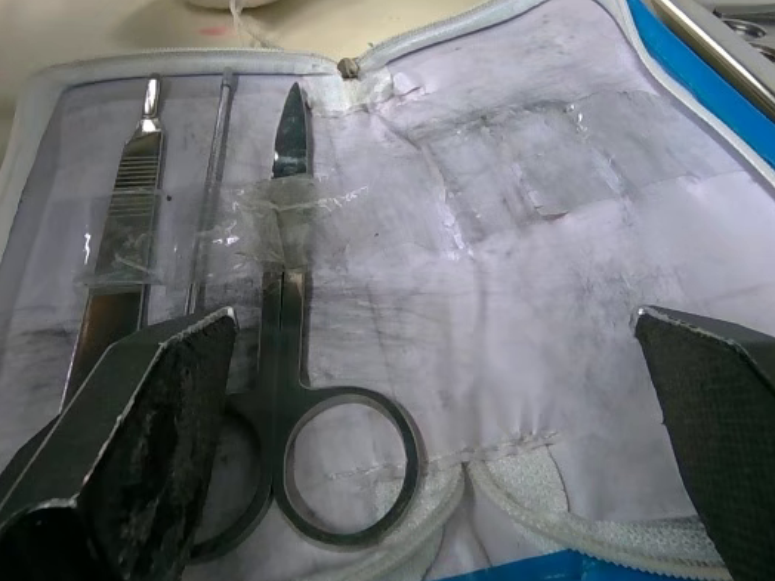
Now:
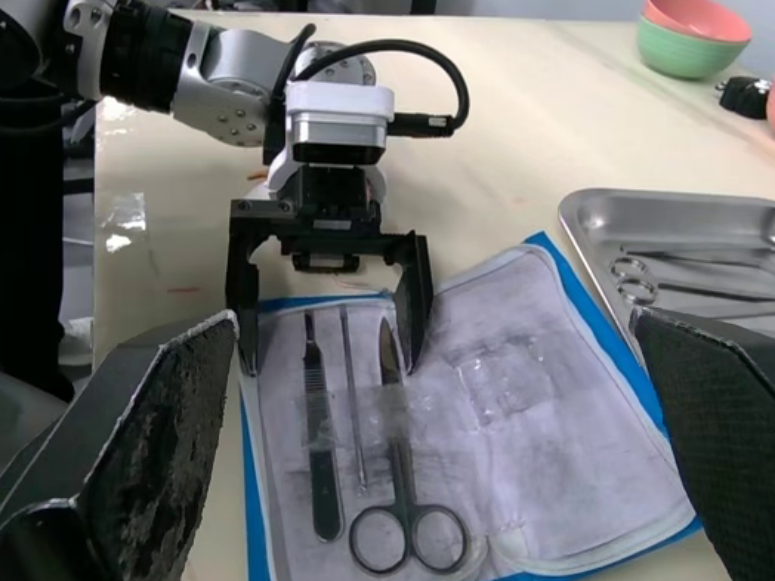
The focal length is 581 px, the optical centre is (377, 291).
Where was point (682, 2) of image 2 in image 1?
out of view
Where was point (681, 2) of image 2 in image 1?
out of view
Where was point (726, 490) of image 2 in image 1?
on the gripper
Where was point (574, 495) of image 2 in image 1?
hidden
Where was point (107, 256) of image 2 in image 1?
out of view
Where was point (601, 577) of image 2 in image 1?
hidden
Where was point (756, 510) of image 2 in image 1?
on the gripper
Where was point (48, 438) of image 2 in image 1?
on the gripper
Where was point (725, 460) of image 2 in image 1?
on the gripper
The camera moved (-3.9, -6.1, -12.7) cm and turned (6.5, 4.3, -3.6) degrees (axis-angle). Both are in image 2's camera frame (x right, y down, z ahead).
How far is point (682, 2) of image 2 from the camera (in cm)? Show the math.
Same point in image 1: out of view, so can't triangulate
Estimated depth ≈ 74.1 cm
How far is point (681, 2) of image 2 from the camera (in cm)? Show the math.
Same point in image 1: out of view, so can't triangulate
Estimated depth ≈ 74.1 cm
